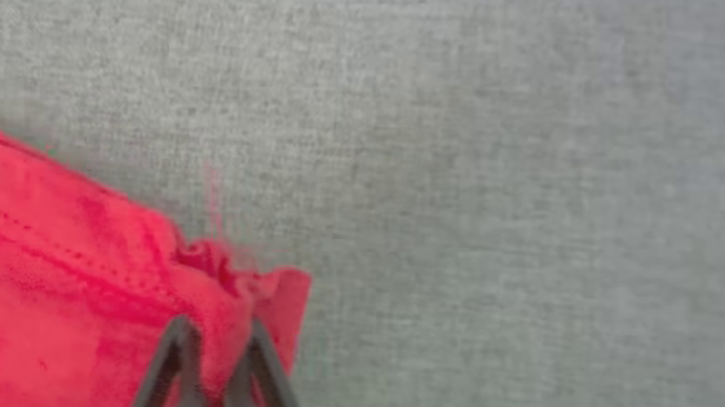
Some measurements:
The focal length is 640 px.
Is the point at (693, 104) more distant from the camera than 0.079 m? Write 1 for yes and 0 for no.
1
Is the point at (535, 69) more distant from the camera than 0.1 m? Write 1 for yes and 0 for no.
1
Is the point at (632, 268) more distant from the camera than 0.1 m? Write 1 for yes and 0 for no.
1
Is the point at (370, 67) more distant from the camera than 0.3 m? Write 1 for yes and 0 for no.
0
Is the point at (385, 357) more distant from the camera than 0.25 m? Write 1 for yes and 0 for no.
0
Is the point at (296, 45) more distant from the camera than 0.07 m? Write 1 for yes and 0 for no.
1
